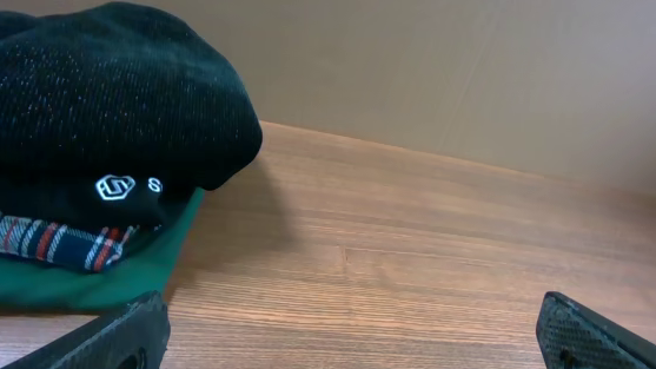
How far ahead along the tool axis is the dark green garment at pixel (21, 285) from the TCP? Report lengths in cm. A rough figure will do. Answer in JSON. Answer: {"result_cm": 12}
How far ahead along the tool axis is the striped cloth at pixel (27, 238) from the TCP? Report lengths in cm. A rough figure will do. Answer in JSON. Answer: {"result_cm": 13}
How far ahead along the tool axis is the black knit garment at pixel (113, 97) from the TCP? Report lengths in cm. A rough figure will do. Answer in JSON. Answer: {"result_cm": 17}
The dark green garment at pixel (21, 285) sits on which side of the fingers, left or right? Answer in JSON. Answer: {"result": "left"}
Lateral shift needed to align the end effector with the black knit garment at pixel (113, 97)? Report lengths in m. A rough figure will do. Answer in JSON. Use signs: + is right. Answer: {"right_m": -0.16}
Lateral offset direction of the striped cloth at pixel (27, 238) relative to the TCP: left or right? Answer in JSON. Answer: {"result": "left"}
